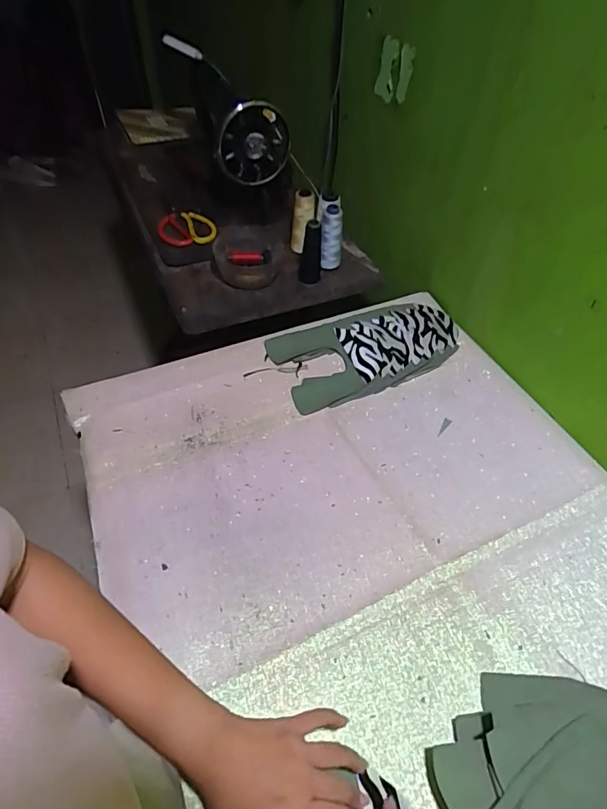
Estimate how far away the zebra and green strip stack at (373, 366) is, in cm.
72.8
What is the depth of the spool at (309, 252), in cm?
82.5
